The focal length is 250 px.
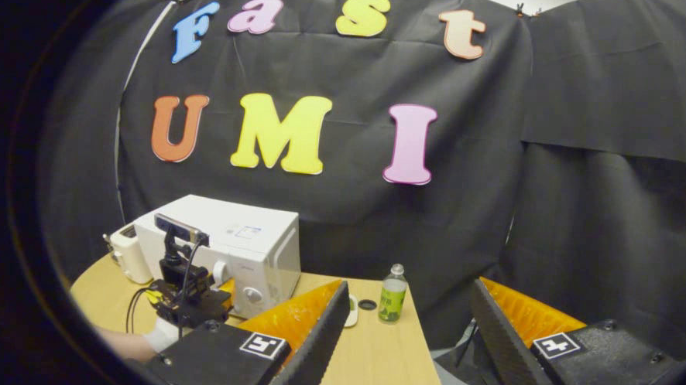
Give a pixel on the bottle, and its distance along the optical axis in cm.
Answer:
(393, 294), 54.6 cm

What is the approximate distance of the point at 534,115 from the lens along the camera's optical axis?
0.652 meters

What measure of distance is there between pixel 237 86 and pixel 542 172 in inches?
45.11

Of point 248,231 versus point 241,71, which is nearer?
point 248,231

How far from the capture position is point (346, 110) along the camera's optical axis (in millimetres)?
809

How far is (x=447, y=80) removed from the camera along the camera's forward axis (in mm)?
736

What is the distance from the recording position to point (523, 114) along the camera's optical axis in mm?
702

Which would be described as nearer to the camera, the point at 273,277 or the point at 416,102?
the point at 273,277

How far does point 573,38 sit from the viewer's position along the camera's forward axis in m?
0.390

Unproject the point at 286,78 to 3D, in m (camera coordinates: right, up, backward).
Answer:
(-0.226, 0.456, -0.795)

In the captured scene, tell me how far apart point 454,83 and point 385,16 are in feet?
1.338

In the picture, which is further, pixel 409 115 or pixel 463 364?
pixel 463 364

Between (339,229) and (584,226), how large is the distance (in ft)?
2.680

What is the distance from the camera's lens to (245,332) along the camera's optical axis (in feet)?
0.267

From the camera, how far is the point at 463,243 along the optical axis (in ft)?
2.791

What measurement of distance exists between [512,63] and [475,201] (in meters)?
0.651

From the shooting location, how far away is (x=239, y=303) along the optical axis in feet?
1.654

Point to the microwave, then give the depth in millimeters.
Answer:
[245,236], 554 millimeters

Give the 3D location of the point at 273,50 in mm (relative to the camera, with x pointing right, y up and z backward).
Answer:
(-299, 588, -764)

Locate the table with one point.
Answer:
(385, 383)
